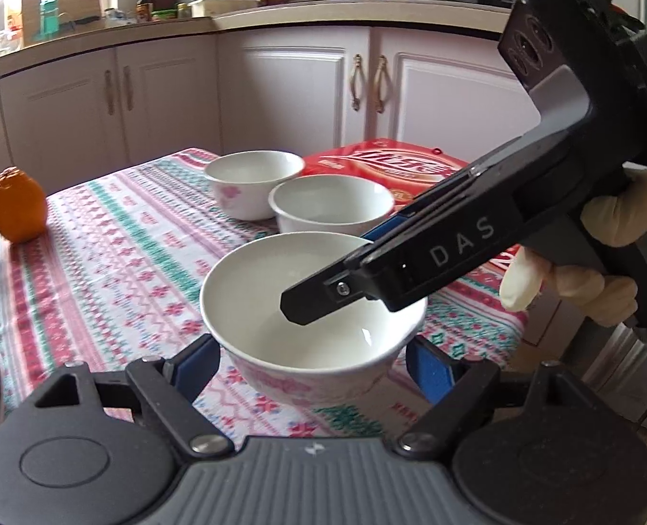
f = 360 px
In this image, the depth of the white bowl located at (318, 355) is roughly 177mm.
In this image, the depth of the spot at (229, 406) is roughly 194mm.
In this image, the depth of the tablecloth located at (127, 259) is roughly 310mm.
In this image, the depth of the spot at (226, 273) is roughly 175mm.
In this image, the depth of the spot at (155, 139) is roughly 1049mm.
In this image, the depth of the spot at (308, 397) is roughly 132mm.
